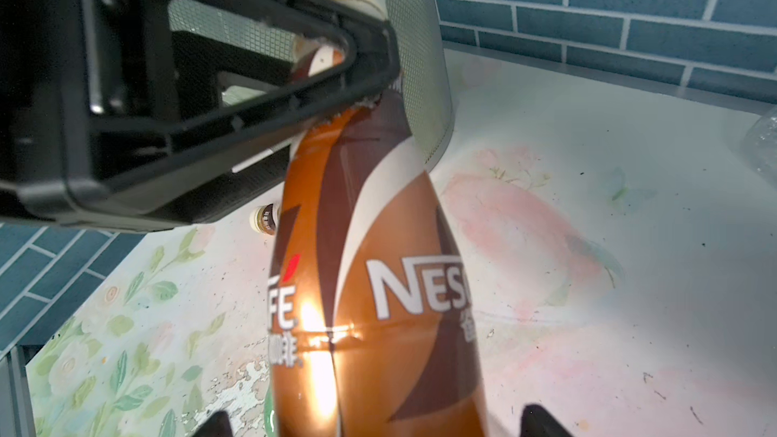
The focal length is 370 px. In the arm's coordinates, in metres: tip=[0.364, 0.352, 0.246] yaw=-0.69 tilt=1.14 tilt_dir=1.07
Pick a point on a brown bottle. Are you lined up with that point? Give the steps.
Brown bottle: at (375, 304)
Spot straight below the gripper: (368, 427)
Gap right in the picture ≈ 0.011 m
Gap up in the picture ≈ 0.020 m
Picture right, in the arm's axes = (cos(yaw), sin(yaw)) = (cos(-0.69), sin(-0.69)) = (0.771, -0.637)
Picture up, in the arm's axes = (-sin(yaw), cos(yaw)) = (0.637, 0.771)
Move = gap right × picture right + gap up × picture up = 0.011 × (0.771, -0.637) + 0.020 × (0.637, 0.771) = (0.021, 0.008) m
Goal = tip + move = (0.364, 0.352) + (0.021, 0.008) = (0.385, 0.360) m
Distance to move = √(0.021² + 0.008²) = 0.022 m
Lined up (within 0.02 m)? 0.022 ≥ 0.02, so no
